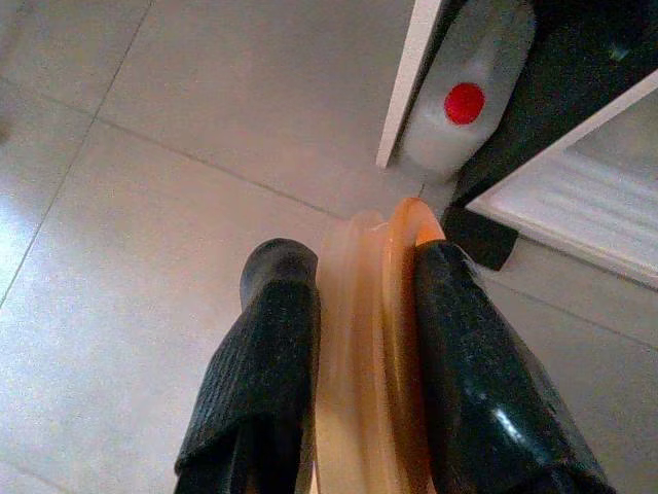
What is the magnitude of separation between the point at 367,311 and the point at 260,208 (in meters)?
0.639

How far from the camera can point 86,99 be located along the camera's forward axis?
2.428 ft

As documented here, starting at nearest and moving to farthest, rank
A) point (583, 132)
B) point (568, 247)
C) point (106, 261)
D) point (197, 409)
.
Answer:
point (197, 409) < point (583, 132) < point (568, 247) < point (106, 261)

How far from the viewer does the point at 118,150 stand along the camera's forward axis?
723mm

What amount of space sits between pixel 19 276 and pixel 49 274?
54 mm

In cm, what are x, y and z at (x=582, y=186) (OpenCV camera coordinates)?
(35.7, -8.5, 59.2)

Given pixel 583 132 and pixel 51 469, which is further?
pixel 51 469

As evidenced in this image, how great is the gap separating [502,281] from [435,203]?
0.541ft

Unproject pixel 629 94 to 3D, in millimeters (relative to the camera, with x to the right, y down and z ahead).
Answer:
(202, -103, 281)

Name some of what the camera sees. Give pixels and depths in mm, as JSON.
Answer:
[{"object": "floor tiles", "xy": [154, 153], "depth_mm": 720}, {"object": "red-capped jug", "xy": [463, 94], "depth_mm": 466}]

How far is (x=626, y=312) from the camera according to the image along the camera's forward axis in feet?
2.173

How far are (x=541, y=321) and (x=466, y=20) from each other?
0.462m

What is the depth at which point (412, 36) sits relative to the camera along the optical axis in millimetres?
356

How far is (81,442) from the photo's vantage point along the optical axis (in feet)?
2.275

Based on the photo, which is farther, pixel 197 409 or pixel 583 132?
pixel 583 132

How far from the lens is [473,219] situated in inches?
25.09

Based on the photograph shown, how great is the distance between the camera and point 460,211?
640mm

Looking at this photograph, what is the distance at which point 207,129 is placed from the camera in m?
0.722
